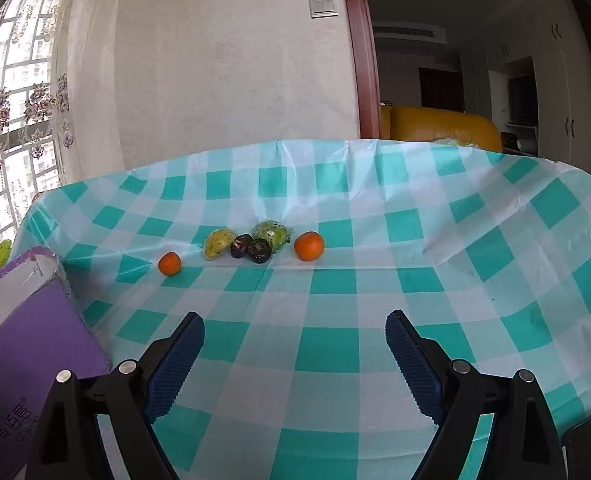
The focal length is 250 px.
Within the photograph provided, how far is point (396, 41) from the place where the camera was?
321.7 centimetres

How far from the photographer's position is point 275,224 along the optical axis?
413mm

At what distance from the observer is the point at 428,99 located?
3.411 m

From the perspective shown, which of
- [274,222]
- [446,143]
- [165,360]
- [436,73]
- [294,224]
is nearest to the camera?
[165,360]

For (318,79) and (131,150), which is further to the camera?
(131,150)

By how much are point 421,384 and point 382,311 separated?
199mm

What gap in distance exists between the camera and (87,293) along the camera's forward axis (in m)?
0.332

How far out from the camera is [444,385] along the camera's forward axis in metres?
0.061

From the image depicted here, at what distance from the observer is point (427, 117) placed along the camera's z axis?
1.150 meters

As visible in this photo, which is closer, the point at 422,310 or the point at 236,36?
the point at 422,310

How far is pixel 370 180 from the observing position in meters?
0.433

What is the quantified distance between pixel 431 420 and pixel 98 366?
1.022ft

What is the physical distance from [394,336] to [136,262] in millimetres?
433

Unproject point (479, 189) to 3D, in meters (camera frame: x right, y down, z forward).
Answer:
(0.306, -0.088, 0.336)

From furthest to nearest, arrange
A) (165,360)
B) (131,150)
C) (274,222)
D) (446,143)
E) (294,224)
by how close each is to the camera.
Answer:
(446,143) > (131,150) > (294,224) > (274,222) > (165,360)

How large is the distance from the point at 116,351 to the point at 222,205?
0.335 meters

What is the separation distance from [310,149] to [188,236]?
278 mm

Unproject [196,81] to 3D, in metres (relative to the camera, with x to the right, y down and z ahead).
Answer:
(-0.380, -0.615, 0.788)

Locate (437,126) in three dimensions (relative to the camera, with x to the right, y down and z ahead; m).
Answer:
(0.768, -0.626, 1.128)

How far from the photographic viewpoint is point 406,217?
0.388 m

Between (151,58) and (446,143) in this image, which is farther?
(446,143)

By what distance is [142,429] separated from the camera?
0.138 feet

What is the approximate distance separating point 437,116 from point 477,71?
239.6 cm
